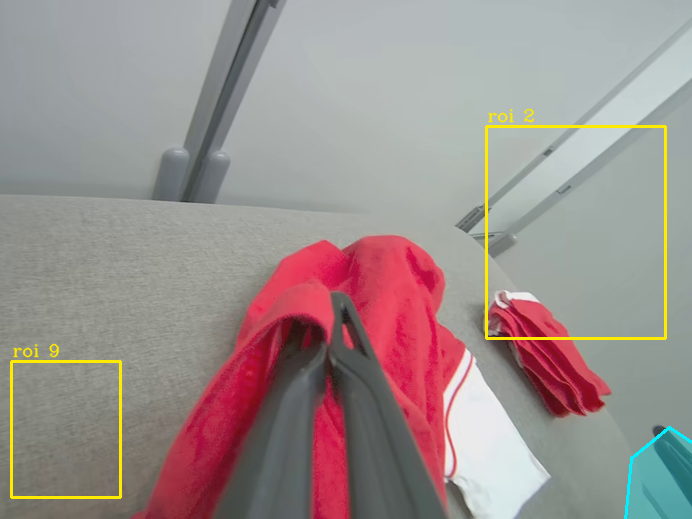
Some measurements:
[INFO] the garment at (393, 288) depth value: 239 mm
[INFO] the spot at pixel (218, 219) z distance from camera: 320 mm
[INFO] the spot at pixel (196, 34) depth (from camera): 415 mm
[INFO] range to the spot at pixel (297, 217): 389 mm
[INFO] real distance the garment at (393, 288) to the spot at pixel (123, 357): 166 mm
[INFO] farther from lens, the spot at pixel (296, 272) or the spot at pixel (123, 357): The spot at pixel (296, 272)
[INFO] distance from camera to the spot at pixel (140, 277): 226 mm
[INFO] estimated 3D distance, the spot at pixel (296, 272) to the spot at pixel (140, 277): 105 mm
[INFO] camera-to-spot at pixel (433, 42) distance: 600 mm
